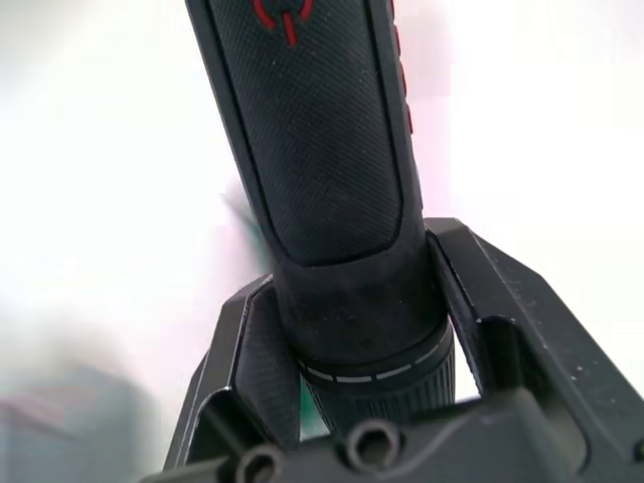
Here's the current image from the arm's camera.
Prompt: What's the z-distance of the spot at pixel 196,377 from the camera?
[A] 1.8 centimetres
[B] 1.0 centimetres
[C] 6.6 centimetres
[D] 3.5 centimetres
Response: [C]

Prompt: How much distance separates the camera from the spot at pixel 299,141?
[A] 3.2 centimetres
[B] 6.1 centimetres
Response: [B]

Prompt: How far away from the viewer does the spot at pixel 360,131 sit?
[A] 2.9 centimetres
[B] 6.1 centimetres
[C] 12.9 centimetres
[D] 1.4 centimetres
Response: [B]

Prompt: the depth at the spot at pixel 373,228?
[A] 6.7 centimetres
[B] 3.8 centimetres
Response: [A]

